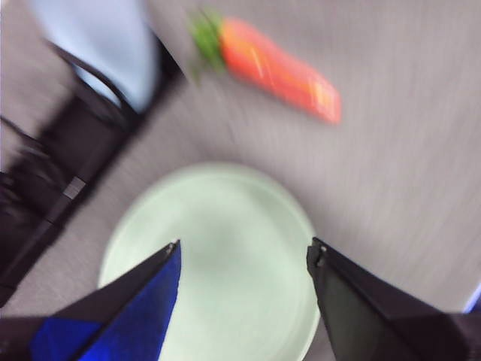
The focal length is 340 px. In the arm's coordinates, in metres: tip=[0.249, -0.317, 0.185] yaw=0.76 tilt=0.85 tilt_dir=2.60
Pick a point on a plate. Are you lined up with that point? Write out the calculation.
Plate: at (246, 306)
Spot straight below the gripper: (306, 300)
Error right in the picture: about -0.051 m
Error up in the picture: about -0.003 m
Picture right, in the arm's axes = (cos(yaw), sin(yaw)) = (cos(0.76), sin(0.76)) = (0.725, 0.689)
Picture up, in the arm's axes = (-sin(yaw), cos(yaw)) = (-0.689, 0.725)
Move = error right * picture right + error up * picture up = -0.051 * (0.725, 0.689) + (-0.003) * (-0.689, 0.725) = (-0.035, -0.037) m
Goal = tip + move = (0.249, -0.317) + (-0.035, -0.037) = (0.214, -0.354) m
Distance to move = sqrt((-0.035)^2 + (-0.037)^2) = 0.051 m
Lined up (within 0.02 m)? 0.051 >= 0.02, so no
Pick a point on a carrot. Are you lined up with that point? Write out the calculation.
Carrot: at (231, 45)
Spot straight below the gripper: (306, 300)
Error right in the picture: about -0.049 m
Error up in the picture: about 0.239 m
Picture right, in the arm's axes = (cos(yaw), sin(yaw)) = (cos(0.76), sin(0.76)) = (0.725, 0.689)
Picture up, in the arm's axes = (-sin(yaw), cos(yaw)) = (-0.689, 0.725)
Move = error right * picture right + error up * picture up = -0.049 * (0.725, 0.689) + 0.239 * (-0.689, 0.725) = (-0.200, 0.140) m
Goal = tip + move = (0.249, -0.317) + (-0.200, 0.140) = (0.049, -0.177) m
Distance to move = sqrt((-0.200)^2 + 0.140^2) = 0.244 m
Lined up (within 0.02 m)? 0.244 >= 0.02, so no
